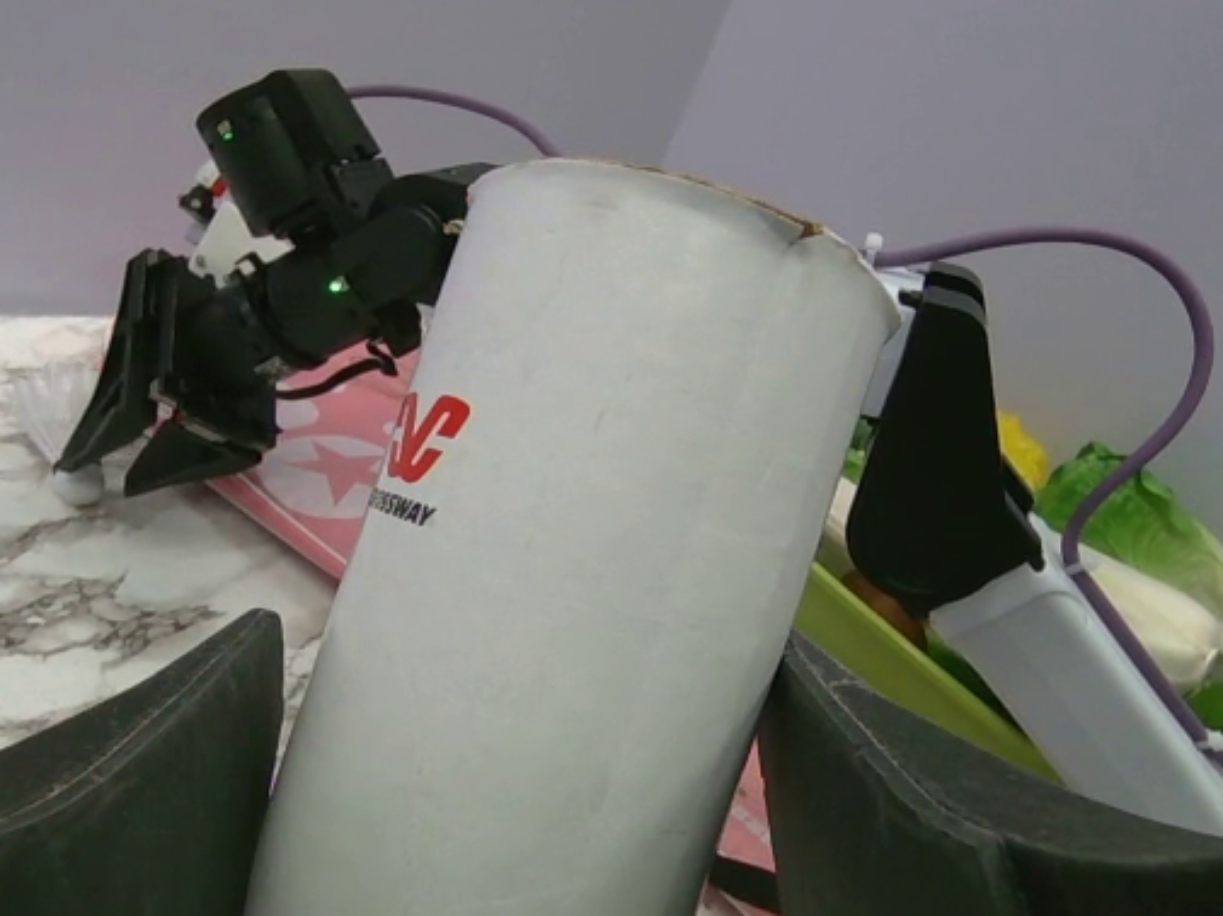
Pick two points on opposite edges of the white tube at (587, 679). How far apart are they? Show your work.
True span ≈ 5.4 cm
Endpoints: (340, 596), (749, 734)
Span in pixels = √((749 − 340)² + (734 − 596)²) = 432 px
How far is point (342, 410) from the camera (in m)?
0.673
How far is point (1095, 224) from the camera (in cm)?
73.2
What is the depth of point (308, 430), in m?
0.638
